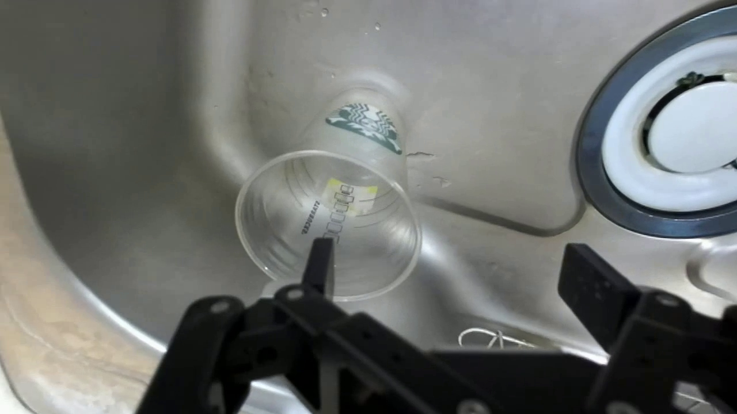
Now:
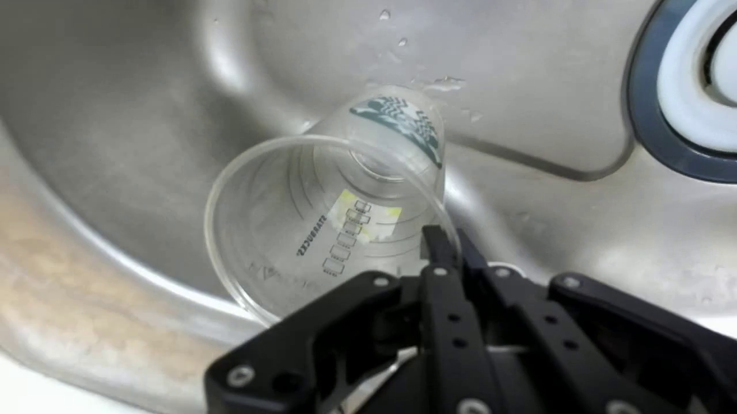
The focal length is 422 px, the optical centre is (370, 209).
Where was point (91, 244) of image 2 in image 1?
[112, 323]
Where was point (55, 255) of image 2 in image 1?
[82, 334]
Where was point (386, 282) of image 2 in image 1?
on the gripper
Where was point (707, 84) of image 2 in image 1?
[646, 153]
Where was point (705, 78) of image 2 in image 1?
[644, 149]
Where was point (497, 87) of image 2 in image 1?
[463, 160]
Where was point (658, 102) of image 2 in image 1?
[603, 166]
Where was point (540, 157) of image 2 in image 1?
[504, 216]
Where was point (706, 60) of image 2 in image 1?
[644, 134]
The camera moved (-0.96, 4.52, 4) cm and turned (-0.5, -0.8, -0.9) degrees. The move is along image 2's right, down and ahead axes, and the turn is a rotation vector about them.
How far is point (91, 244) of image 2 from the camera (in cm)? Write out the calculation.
Same point in image 1: (112, 323)
Lens distortion: small
With the camera's turn undone = (112, 323) rotated by (0.5, 0.8, 0.9) degrees = (119, 314)
Disparity in y = 314 - 244 = 70 px
Pixels from centre = 314 - 209 = 105 px
Depth = (focal length * move down - pixels from centre * move ahead) / disparity = (422 * 4.52 - 105 * 4) / 70 = (1907.44 - 420) / 70 = 1487.44 / 70 = 21.2 cm
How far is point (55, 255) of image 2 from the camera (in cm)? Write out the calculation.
Same point in image 1: (82, 334)
Lens distortion: small
With the camera's turn undone = (82, 334) rotated by (0.5, 0.8, 0.9) degrees = (89, 324)
Disparity in y = 324 - 255 = 69 px
Pixels from centre = 324 - 209 = 115 px
Depth = (focal length * move down - pixels from centre * move ahead) / disparity = (422 * 4.52 - 115 * 4) / 69 = (1907.44 - 460) / 69 = 1447.44 / 69 = 21.0 cm
